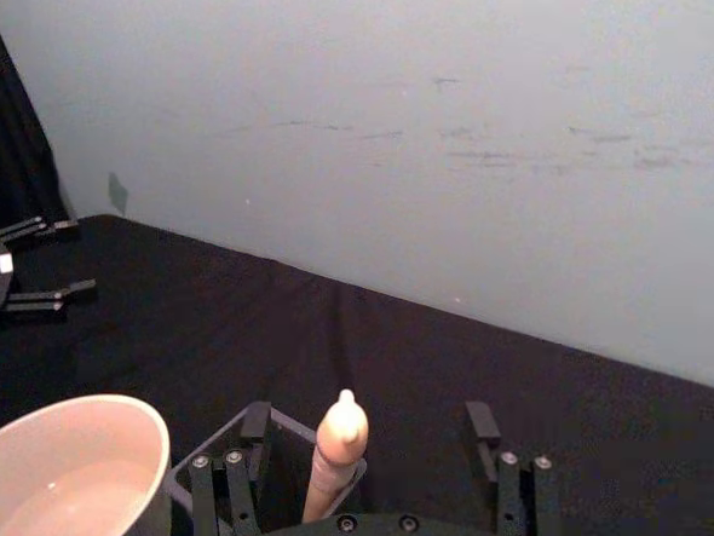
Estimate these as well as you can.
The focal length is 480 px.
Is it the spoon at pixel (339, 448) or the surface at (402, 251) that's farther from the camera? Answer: The surface at (402, 251) is the more distant one.
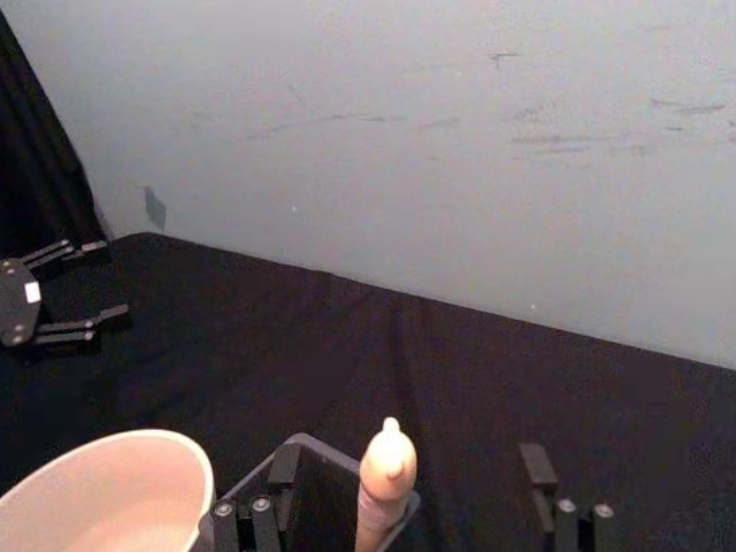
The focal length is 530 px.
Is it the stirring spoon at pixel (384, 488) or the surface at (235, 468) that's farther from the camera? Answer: The surface at (235, 468) is the more distant one.
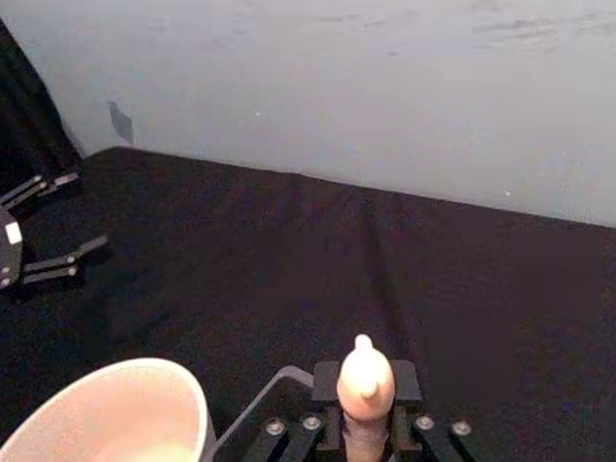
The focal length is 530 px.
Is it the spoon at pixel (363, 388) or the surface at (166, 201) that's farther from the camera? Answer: The surface at (166, 201) is the more distant one.
